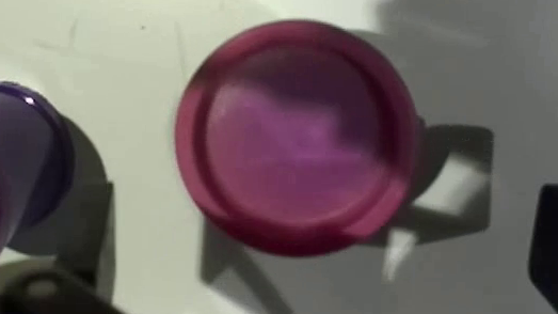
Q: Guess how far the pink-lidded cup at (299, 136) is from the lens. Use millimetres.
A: 169
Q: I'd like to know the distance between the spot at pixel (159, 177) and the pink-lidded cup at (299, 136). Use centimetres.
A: 7.2
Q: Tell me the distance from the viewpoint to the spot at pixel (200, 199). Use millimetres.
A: 171
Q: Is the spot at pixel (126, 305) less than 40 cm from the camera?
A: yes
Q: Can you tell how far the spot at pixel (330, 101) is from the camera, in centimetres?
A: 16.6
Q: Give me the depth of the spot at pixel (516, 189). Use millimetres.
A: 219
